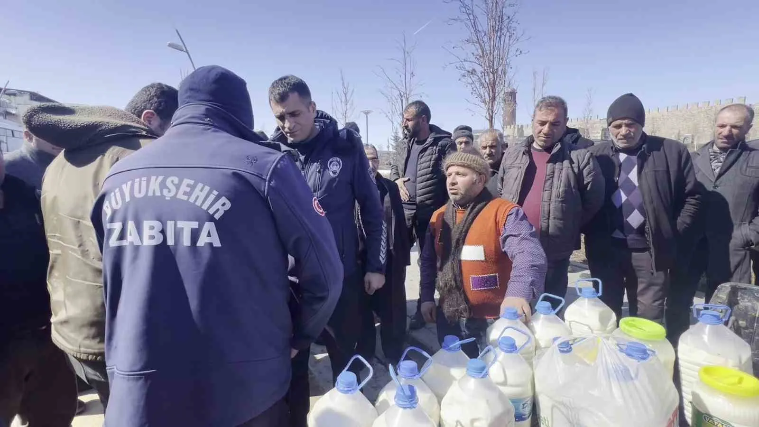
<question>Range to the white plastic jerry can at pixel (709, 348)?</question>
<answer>119 cm</answer>
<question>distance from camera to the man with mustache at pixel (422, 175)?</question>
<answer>299 cm</answer>
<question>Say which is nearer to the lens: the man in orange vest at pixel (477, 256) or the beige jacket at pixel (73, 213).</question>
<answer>the beige jacket</answer>
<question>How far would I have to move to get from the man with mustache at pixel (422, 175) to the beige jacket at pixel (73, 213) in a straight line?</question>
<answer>204 cm</answer>
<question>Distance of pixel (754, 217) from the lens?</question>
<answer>243 cm</answer>
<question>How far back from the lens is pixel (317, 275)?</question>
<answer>127 cm</answer>
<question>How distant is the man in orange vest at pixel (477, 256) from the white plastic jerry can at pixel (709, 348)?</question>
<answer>77 cm</answer>
